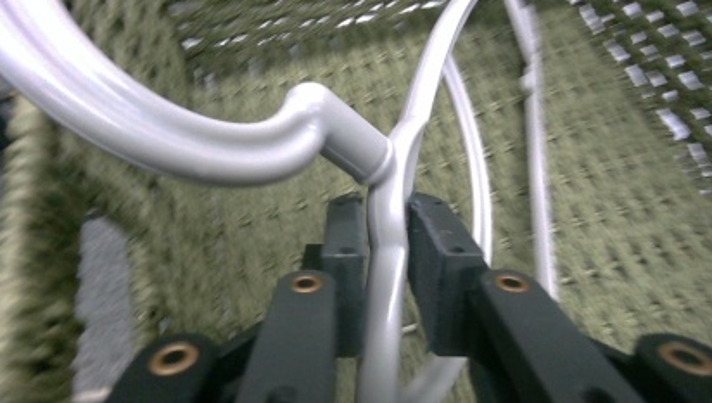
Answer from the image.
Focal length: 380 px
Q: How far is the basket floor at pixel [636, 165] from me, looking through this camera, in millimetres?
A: 194 millimetres
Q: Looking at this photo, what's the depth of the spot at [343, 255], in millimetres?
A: 77 millimetres
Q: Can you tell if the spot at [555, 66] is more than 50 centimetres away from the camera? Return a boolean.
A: false
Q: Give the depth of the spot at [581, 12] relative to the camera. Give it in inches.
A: 9.4 inches
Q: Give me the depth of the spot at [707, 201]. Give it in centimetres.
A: 18.3 centimetres
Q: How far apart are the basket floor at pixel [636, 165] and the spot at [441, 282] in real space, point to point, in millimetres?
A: 179 millimetres
